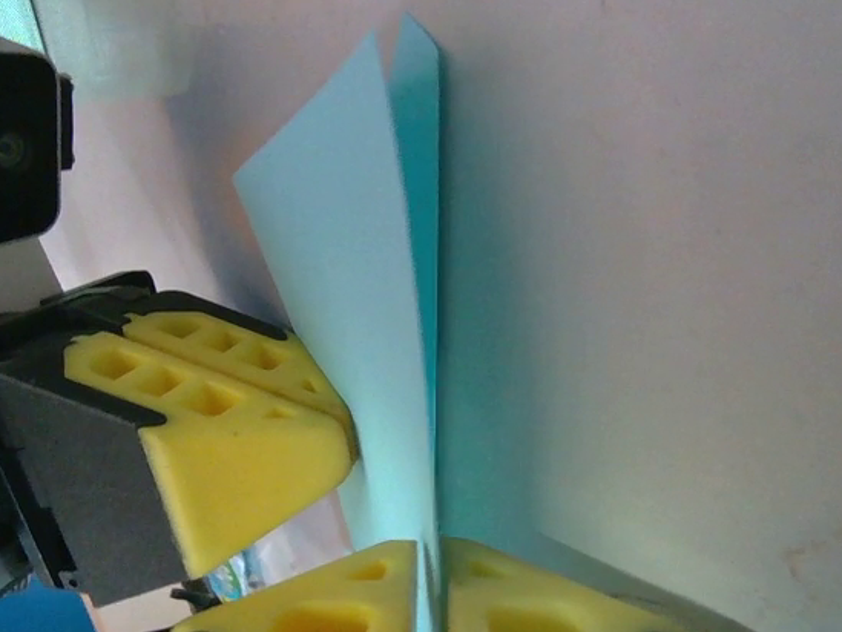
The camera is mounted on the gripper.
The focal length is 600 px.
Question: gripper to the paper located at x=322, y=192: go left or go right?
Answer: Left, judging by the image.

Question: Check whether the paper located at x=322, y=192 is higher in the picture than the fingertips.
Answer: Yes.

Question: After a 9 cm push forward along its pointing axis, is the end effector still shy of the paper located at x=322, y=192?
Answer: No

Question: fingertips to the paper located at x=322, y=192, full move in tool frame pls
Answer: The gripper should go 2.1 cm to the left, 4.7 cm up and 5.0 cm forward.

